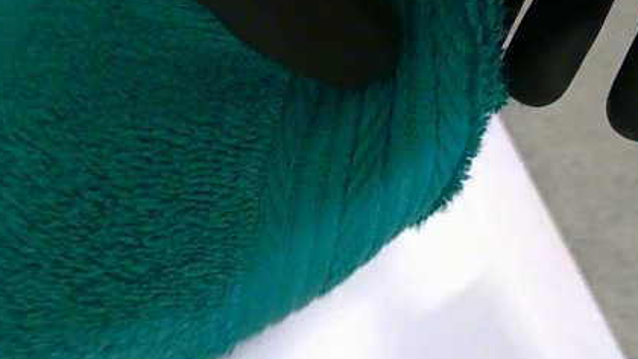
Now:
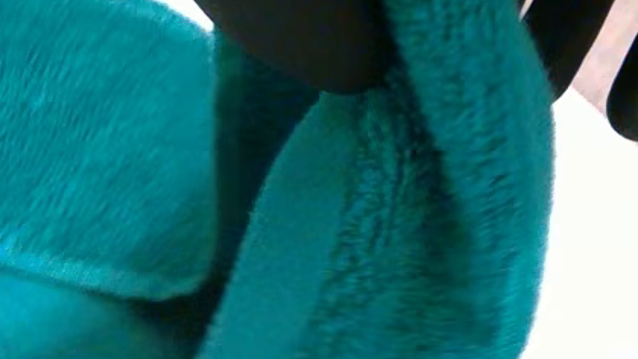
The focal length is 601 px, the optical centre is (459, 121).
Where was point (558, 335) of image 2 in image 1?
[399, 357]
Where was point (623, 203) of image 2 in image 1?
[513, 258]
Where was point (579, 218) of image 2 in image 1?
[465, 260]
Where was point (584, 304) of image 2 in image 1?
[435, 338]
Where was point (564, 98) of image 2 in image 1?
[500, 146]
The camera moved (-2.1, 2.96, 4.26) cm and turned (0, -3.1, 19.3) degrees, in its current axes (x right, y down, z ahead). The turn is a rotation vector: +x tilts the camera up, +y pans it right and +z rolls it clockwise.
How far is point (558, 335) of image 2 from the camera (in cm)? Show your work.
In image 1: (399, 357)
Lens distortion: small
With the camera's turn undone = (399, 357) rotated by (0, 3.1, -19.3) degrees = (512, 358)
Parallax in x = 512 - 558 = -46 px
Pixels from centre = 512 - 459 = 53 px
Depth = (focal length * move right - pixels from centre * move ahead) / parallax = (601 * (-2.1) - 53 * 4.26) / (-46) = (-1262.1 - 225.78) / (-46) = -1487.88 / (-46) = 32.3 cm
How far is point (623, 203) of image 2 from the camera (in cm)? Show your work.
In image 1: (513, 258)
Lens distortion: small
With the camera's turn undone = (513, 258) rotated by (0, 3.1, -19.3) degrees = (588, 228)
Parallax in x = 588 - 623 = -35 px
Pixels from centre = 588 - 459 = 129 px
Depth = (focal length * move right - pixels from centre * move ahead) / parallax = (601 * (-2.1) - 129 * 4.26) / (-35) = (-1262.1 - 549.54) / (-35) = -1811.64 / (-35) = 51.8 cm
